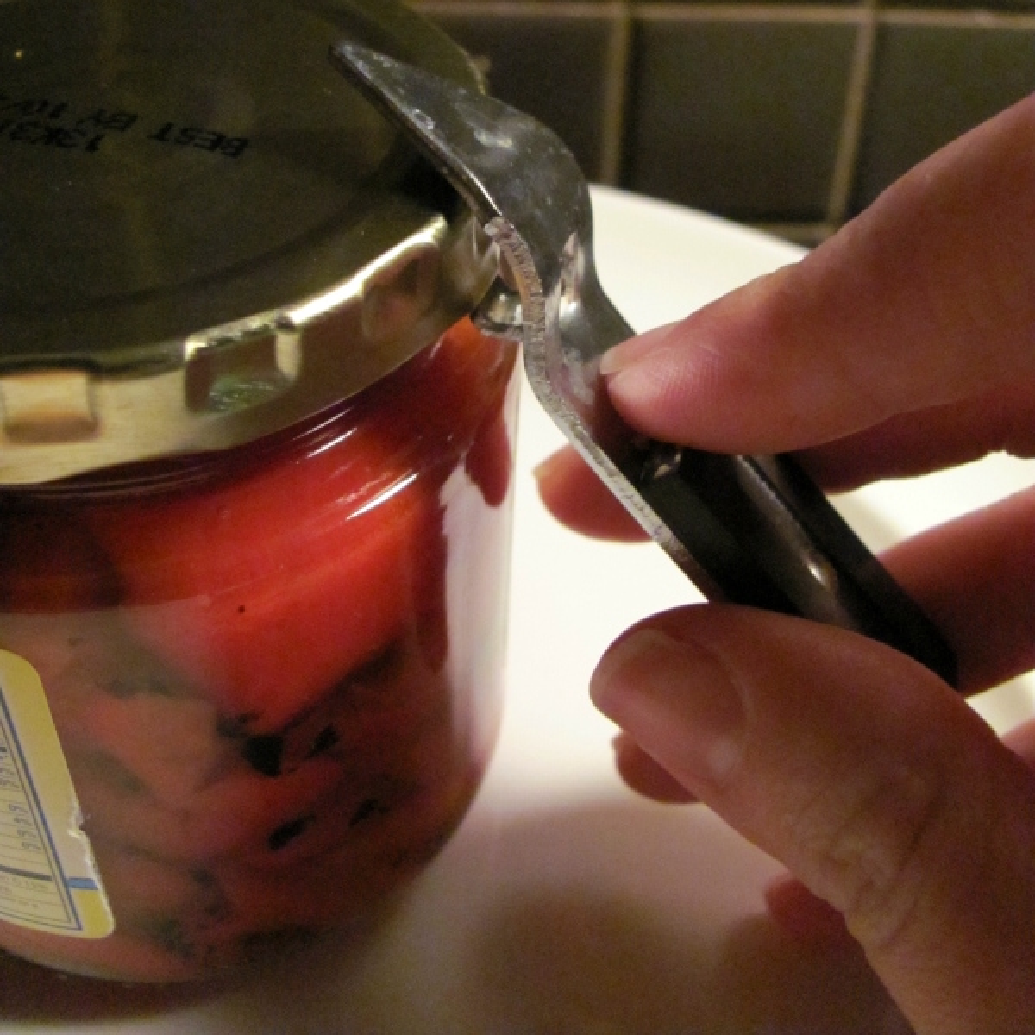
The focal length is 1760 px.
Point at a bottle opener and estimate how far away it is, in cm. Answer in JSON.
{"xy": [570, 338], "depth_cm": 16.5}
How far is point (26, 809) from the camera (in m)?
0.162
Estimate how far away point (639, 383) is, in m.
0.169
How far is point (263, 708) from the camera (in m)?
0.158
